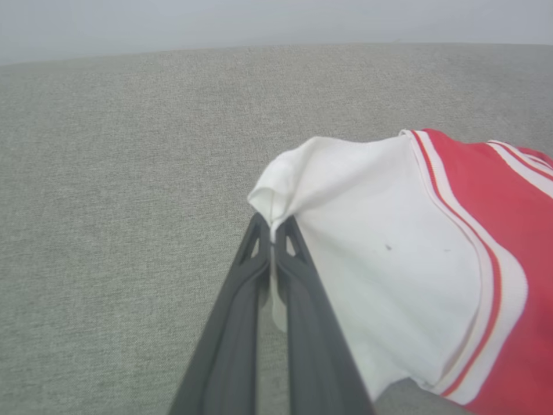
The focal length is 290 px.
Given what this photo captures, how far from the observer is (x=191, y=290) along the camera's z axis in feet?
0.568

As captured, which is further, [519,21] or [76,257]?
[519,21]

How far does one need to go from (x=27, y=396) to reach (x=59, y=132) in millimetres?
195

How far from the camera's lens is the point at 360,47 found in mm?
340

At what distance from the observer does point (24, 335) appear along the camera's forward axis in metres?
0.158

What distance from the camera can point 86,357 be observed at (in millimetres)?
154

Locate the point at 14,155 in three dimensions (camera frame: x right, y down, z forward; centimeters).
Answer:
(-21.0, -4.2, 22.4)

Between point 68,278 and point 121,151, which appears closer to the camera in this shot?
point 68,278

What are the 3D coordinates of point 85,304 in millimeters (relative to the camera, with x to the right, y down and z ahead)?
(-112, 57, 167)

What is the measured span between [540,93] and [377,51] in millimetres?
199

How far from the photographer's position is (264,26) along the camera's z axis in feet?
1.556

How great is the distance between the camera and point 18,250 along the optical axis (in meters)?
0.182

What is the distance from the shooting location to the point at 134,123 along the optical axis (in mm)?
246

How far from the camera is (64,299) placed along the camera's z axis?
168 mm

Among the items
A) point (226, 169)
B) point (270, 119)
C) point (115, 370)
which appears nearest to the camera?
point (115, 370)

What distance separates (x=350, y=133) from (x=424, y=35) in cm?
46.4

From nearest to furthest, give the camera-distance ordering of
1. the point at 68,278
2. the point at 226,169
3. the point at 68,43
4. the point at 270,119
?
1. the point at 68,278
2. the point at 226,169
3. the point at 270,119
4. the point at 68,43

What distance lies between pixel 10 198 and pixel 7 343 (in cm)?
10.4

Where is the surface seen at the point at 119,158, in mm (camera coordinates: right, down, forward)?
(-123, -38, 223)

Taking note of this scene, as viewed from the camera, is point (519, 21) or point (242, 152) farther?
point (519, 21)

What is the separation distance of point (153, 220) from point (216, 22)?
410 mm

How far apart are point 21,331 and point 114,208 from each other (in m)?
0.087

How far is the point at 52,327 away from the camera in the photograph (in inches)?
6.31
